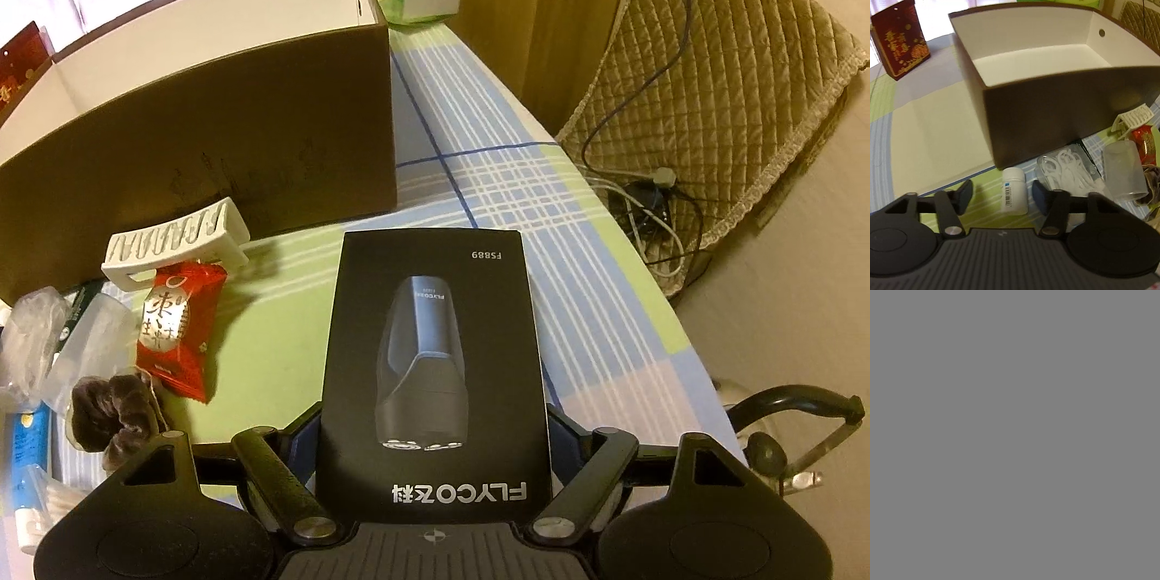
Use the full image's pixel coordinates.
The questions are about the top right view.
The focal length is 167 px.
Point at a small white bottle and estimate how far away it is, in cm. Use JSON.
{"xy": [1014, 191], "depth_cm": 15.5}
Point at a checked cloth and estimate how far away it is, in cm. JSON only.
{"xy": [899, 133], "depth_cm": 22.5}
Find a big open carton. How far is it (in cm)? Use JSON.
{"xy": [1070, 116], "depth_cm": 14.3}
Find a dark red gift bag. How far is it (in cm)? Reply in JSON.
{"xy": [899, 42], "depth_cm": 24.0}
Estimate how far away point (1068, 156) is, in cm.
17.2
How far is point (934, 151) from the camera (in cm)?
20.8
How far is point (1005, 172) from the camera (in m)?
0.171
